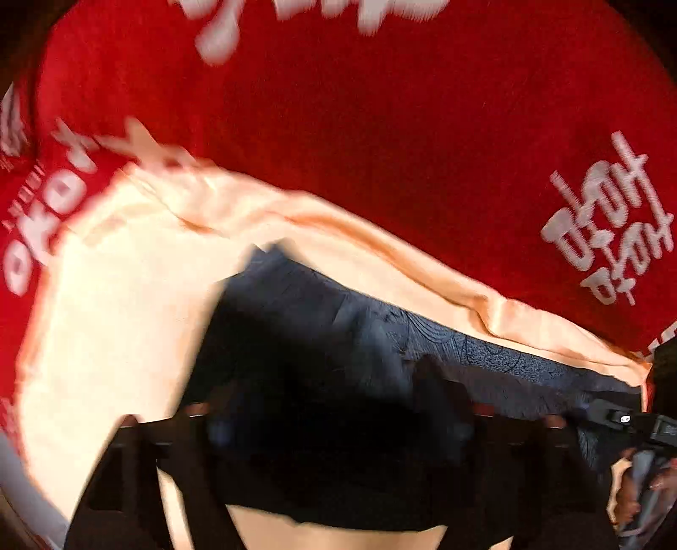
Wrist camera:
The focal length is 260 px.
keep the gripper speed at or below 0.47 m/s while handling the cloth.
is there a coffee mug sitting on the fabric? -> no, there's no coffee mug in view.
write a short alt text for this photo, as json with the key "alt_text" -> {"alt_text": "a dark patterned cloth on cream fabric, next to red fabric with white lettering, seen from a gripper's camera"}
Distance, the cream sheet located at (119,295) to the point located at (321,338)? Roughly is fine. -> approximately 7 inches
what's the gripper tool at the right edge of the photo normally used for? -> grasping and picking things up
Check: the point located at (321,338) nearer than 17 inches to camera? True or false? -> true
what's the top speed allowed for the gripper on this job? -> 0.47 m/s
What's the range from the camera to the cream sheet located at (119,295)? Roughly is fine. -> approximately 7 inches
